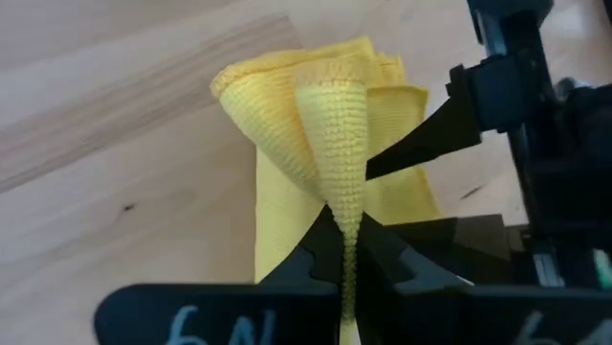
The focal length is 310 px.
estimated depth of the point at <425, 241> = 14 centimeters.
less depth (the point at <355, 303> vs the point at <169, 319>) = The point at <169, 319>.
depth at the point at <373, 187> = 19 centimeters.
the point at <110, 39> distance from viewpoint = 15 centimeters.
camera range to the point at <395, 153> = 14 centimeters.
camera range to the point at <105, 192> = 14 centimeters.
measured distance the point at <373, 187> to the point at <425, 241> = 5 centimeters.
